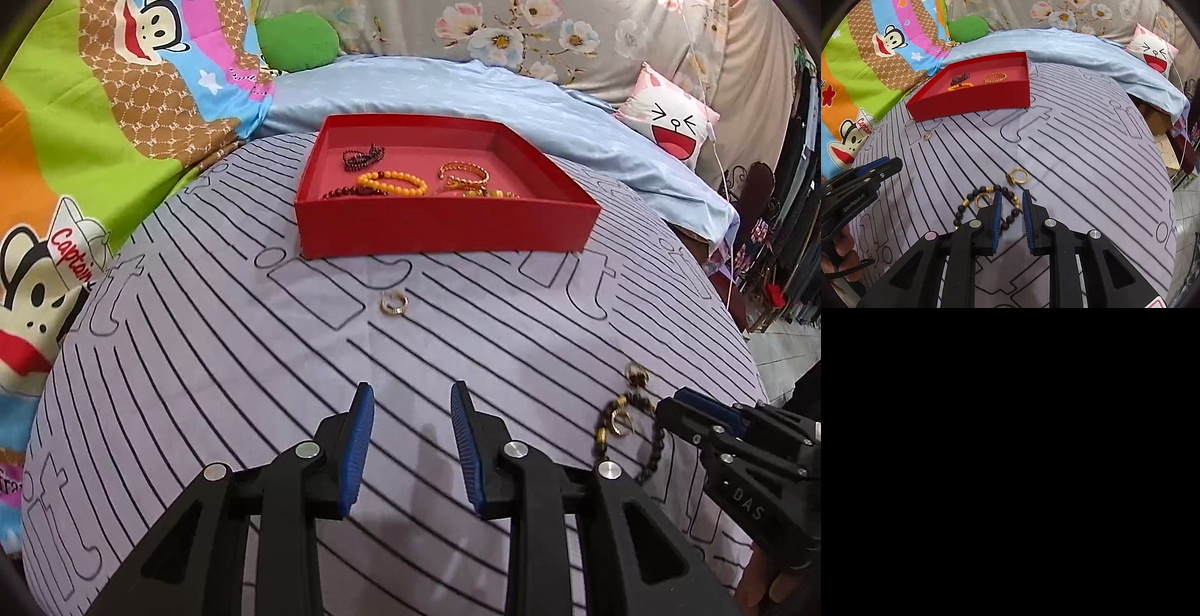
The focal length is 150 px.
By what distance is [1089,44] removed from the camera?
52.8 centimetres

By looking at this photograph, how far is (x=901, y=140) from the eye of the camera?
0.769 ft

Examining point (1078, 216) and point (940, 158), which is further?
point (940, 158)

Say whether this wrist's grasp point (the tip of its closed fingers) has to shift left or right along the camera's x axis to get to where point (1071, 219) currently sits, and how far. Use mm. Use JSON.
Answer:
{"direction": "right", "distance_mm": 56}

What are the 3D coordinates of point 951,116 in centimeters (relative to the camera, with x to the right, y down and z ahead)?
(-11.0, -7.9, 24.7)

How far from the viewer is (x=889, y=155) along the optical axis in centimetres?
21.4

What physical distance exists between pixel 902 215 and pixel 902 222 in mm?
10

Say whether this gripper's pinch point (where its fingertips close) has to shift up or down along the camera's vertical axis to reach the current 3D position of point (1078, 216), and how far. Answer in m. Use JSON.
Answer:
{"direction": "down", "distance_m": 0.019}

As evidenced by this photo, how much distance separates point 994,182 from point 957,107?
0.510 feet

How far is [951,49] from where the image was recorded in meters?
0.63

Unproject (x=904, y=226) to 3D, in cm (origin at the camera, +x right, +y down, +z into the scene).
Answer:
(-13.2, 8.4, 13.2)

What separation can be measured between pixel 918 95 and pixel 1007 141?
9.54 inches

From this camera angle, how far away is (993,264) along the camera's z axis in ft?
0.35

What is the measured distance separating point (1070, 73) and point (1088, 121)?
211mm

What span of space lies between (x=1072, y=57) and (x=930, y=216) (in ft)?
1.84

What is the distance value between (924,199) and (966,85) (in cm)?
29.3

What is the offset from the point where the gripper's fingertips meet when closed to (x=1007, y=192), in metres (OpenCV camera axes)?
(-0.005, -0.003, 0.019)

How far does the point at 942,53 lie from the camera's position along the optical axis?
1.765ft

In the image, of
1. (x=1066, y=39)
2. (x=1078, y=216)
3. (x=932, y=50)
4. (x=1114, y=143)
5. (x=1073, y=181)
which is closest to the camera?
(x=1078, y=216)

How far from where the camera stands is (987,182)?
0.527 feet

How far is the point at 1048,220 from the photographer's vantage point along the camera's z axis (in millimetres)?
80

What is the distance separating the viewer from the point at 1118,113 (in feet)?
0.67

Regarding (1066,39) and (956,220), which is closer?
(956,220)

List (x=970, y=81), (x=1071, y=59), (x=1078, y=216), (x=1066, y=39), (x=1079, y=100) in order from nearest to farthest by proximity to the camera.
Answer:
(x=1078, y=216), (x=1079, y=100), (x=970, y=81), (x=1071, y=59), (x=1066, y=39)

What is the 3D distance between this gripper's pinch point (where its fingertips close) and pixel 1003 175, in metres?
0.04

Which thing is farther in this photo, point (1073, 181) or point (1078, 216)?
point (1073, 181)

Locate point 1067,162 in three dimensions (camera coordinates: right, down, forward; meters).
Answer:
(0.065, 0.004, 0.161)
